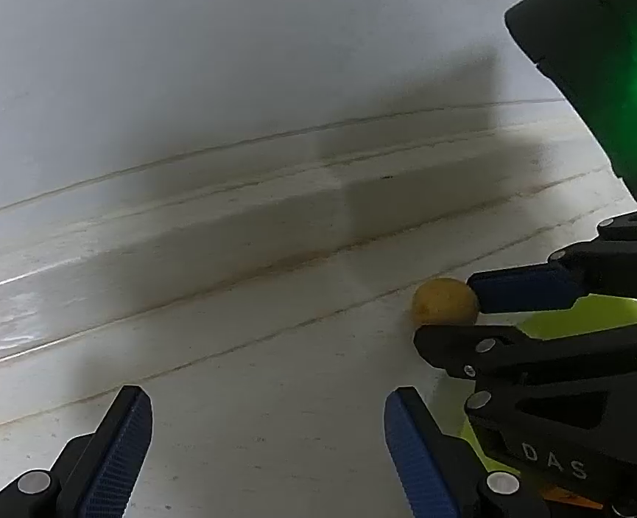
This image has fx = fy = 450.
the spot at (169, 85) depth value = 12 centimeters
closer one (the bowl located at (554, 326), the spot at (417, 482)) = The spot at (417, 482)
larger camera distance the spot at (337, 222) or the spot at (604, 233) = The spot at (337, 222)
